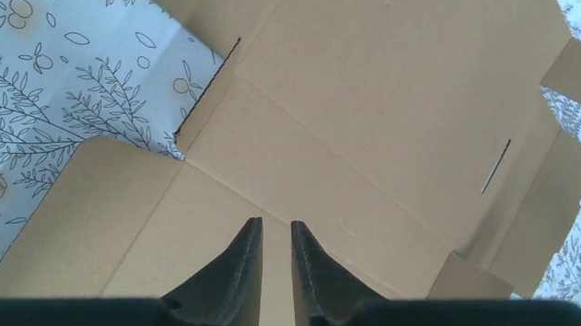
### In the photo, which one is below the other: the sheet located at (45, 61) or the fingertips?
The fingertips

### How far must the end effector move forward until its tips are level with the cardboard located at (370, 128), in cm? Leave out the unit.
13.2

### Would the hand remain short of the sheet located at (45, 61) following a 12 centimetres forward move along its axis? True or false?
False

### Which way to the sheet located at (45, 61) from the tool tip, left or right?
left

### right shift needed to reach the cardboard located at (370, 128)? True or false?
True

